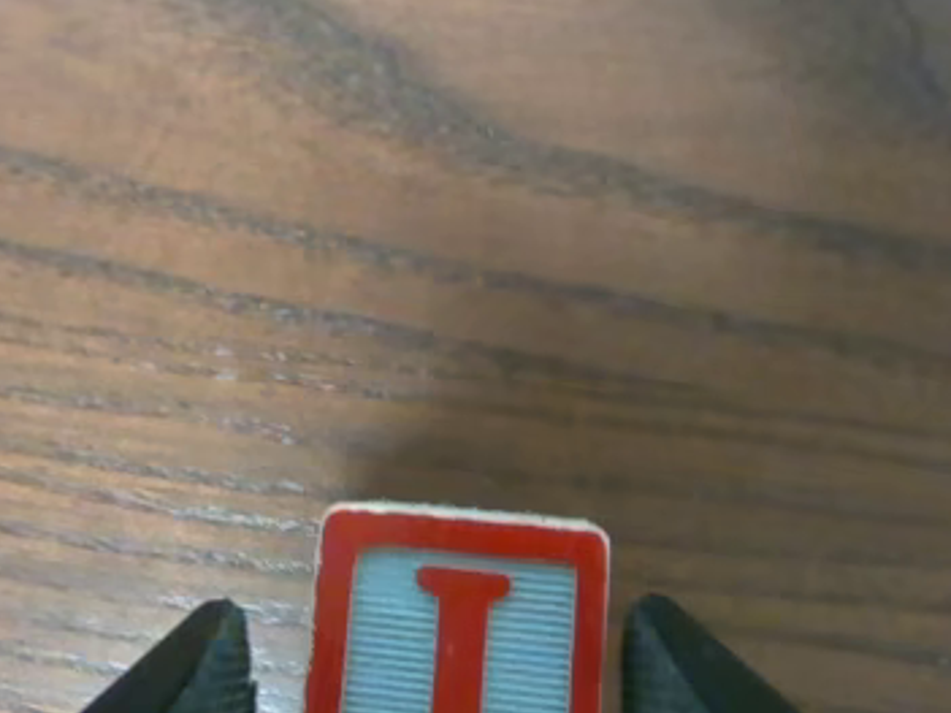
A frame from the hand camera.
how much do we translate the arm in the plane normal to the approach direction to target the red-bordered block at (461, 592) Right 4 mm, then up 13 mm.
